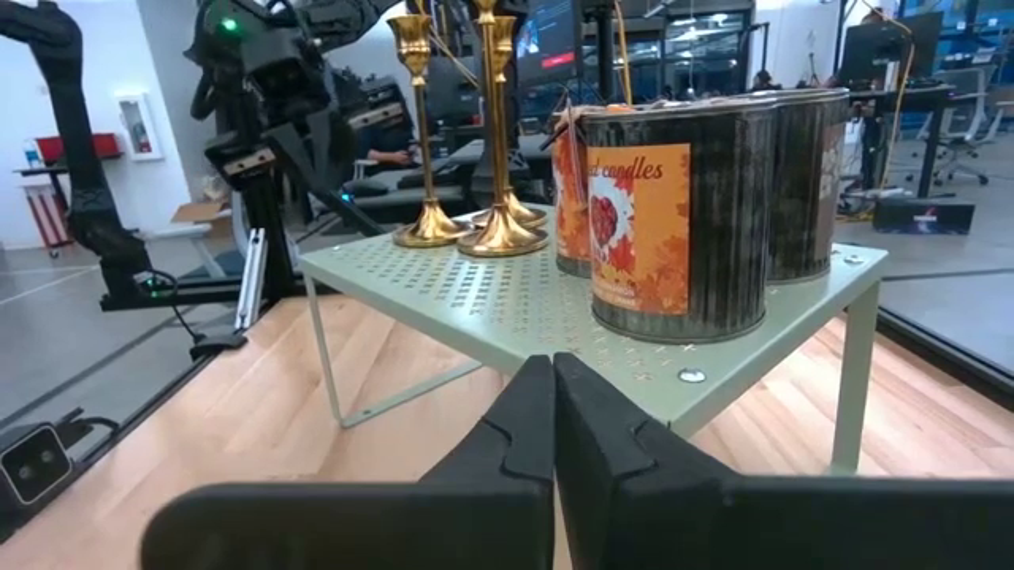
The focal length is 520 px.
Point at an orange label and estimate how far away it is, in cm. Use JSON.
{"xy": [639, 174], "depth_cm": 17.1}
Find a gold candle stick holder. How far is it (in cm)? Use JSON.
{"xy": [434, 231], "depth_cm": 39.4}
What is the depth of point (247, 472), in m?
0.393
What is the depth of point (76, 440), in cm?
41.5
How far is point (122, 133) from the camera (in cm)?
318.4
